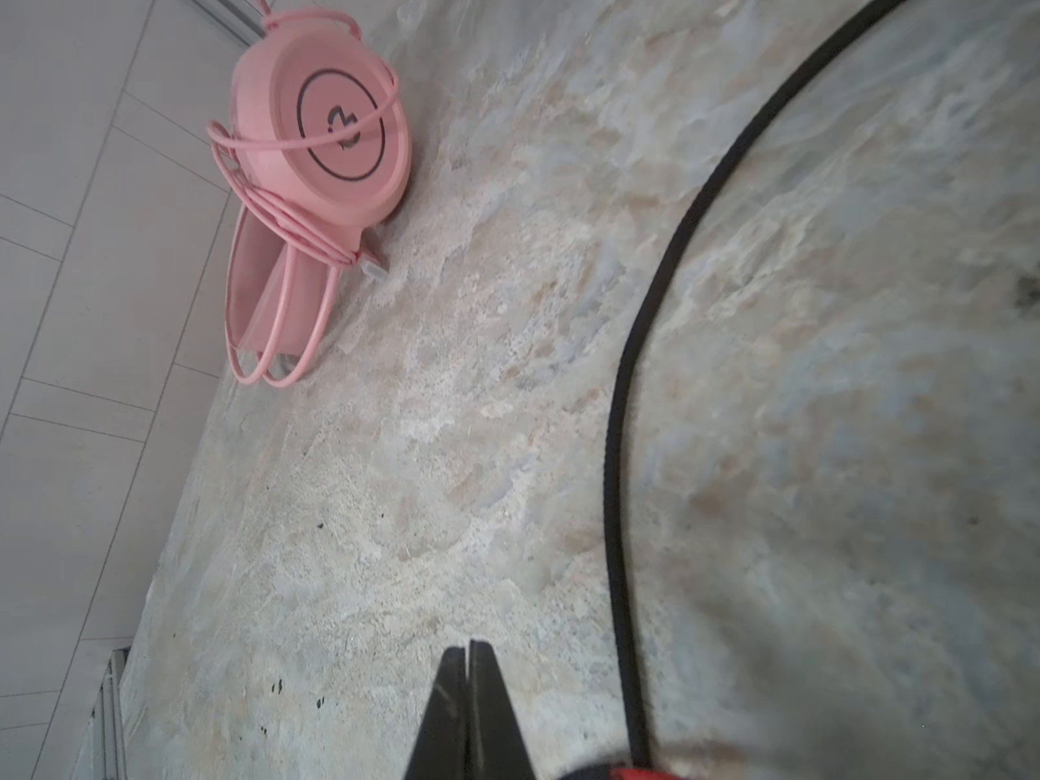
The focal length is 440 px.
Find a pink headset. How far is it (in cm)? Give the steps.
Location: (317, 143)
Edge pixels: (237, 195), (407, 180)
Size in pixels = sqrt((407 - 237)^2 + (195 - 180)^2) = 171 px
Actual size ≈ 9.9 cm
Depth = focal length * actual size / size in pixels = 440 * 9.9 / 171 = 25.5 cm
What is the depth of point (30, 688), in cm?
51.0
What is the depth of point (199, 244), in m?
0.544
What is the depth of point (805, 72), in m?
0.125
